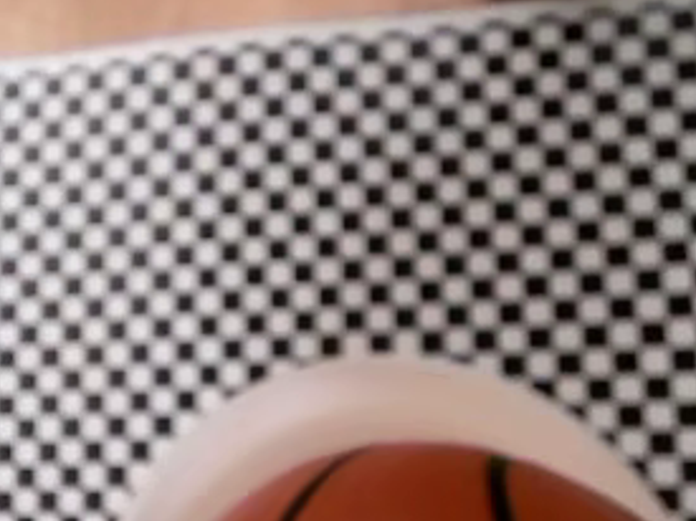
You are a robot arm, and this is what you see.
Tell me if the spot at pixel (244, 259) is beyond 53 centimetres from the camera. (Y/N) N
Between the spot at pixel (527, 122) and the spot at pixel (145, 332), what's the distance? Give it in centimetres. ~11.2 centimetres
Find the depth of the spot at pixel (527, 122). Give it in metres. ~0.231 metres
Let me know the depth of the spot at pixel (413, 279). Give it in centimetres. ~22.7 centimetres
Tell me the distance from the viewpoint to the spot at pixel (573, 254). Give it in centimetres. ~22.6 centimetres
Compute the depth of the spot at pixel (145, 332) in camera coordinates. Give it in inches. ~9.0 inches
